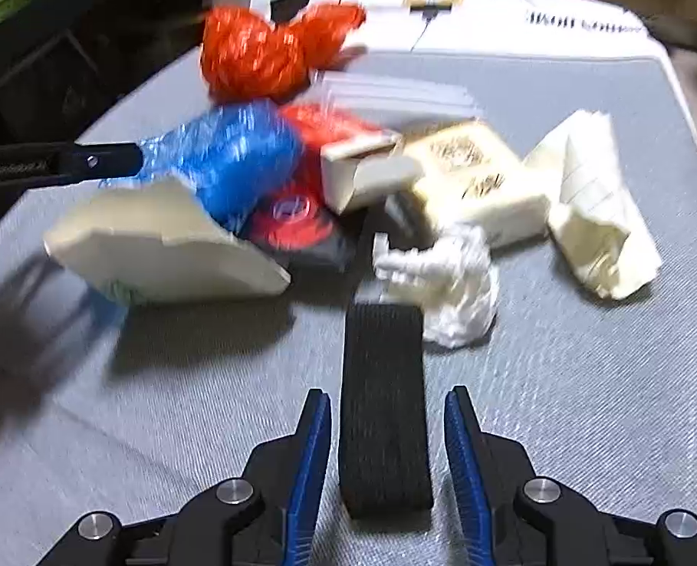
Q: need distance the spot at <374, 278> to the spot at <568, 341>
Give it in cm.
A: 8.5 cm
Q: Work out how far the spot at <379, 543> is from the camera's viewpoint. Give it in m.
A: 0.131 m
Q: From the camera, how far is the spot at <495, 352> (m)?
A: 0.167 m
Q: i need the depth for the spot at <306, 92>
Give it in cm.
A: 34.1 cm
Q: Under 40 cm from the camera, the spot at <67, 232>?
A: yep
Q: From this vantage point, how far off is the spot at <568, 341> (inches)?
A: 6.3 in
